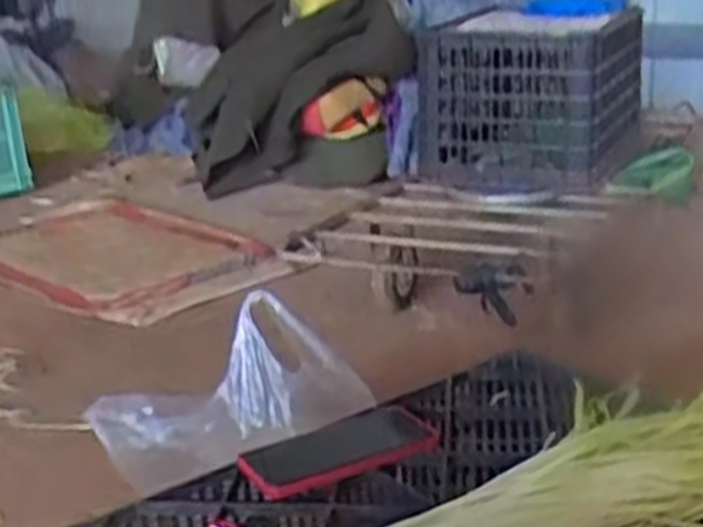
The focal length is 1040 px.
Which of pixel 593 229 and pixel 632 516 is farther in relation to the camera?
pixel 593 229

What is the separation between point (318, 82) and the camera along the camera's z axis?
2620mm

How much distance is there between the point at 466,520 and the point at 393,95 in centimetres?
209.4

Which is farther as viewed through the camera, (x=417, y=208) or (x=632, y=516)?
(x=417, y=208)

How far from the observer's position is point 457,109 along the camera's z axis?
198.7cm

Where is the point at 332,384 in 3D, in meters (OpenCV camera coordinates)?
(-0.019, 0.121, 1.036)

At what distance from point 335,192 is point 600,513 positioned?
1916 mm

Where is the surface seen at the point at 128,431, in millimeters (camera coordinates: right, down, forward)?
(-230, 173, 1062)

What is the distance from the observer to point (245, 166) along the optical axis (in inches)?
104.88

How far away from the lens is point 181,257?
2211mm

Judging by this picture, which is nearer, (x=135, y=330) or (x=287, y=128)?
(x=135, y=330)

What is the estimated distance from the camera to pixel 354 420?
38.00 inches

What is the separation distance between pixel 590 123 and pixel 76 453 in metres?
1.047

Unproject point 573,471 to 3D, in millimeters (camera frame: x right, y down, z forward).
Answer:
(169, 159, 786)

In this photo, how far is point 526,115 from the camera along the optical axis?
192.5 cm

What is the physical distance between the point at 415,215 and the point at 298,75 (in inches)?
34.33

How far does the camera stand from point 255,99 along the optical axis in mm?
2618

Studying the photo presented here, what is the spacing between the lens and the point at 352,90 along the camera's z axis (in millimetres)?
2663

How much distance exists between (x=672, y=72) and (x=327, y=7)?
3.078 ft

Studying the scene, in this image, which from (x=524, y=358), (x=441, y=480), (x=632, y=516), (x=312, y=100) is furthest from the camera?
(x=312, y=100)

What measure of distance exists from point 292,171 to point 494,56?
0.840m

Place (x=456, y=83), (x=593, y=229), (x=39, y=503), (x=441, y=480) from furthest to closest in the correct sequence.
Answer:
(x=456, y=83) → (x=593, y=229) → (x=39, y=503) → (x=441, y=480)

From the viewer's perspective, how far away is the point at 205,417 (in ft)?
3.455
